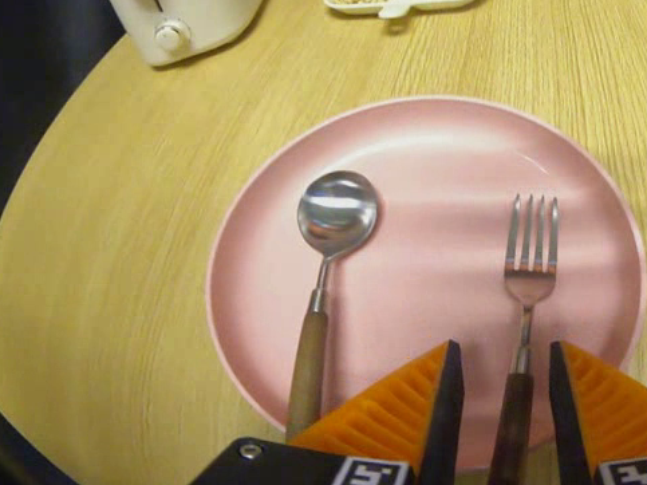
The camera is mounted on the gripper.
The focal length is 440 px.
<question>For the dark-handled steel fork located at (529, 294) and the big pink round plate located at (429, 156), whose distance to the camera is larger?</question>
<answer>the big pink round plate</answer>
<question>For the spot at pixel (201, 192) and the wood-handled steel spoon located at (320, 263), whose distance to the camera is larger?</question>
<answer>the spot at pixel (201, 192)</answer>
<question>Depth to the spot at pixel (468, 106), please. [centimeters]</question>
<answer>about 22.3 cm</answer>
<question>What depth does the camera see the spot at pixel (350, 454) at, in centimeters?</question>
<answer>about 9.4 cm</answer>
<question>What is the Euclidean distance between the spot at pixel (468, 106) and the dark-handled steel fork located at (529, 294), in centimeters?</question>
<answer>about 12.3 cm</answer>
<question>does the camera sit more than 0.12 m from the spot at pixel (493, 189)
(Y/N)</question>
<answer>Y</answer>
